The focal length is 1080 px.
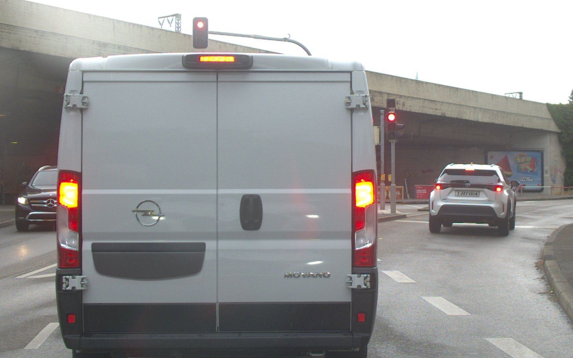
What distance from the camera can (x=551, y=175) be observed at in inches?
2821

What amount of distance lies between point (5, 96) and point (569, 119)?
4075cm

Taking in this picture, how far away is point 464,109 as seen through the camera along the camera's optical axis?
61289mm

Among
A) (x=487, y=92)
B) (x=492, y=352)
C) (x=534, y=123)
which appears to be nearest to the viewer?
(x=492, y=352)

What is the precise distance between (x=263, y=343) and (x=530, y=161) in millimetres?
67238

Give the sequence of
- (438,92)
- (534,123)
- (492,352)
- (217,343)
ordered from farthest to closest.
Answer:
(534,123), (438,92), (492,352), (217,343)

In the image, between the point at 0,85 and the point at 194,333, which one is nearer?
the point at 194,333

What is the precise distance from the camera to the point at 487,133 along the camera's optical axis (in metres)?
68.9

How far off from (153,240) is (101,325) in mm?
600

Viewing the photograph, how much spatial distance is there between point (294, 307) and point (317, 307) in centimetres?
15

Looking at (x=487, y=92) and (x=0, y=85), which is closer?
(x=0, y=85)

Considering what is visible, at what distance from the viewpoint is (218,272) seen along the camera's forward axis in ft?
21.9

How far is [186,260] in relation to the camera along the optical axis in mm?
6643

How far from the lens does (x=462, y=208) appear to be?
23.5m

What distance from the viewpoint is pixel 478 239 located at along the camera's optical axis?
72.4ft

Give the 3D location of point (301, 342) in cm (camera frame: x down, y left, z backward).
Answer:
(100, -9, -664)

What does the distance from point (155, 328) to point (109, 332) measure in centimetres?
28

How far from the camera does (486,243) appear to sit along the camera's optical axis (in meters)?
21.3

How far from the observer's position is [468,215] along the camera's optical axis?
23.6 m

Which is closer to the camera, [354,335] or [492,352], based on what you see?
[354,335]

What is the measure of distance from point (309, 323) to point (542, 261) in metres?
11.4

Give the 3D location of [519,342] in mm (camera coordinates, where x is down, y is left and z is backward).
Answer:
(1437, -2062, -9573)

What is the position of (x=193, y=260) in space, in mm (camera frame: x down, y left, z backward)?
(496, 571, -6651)
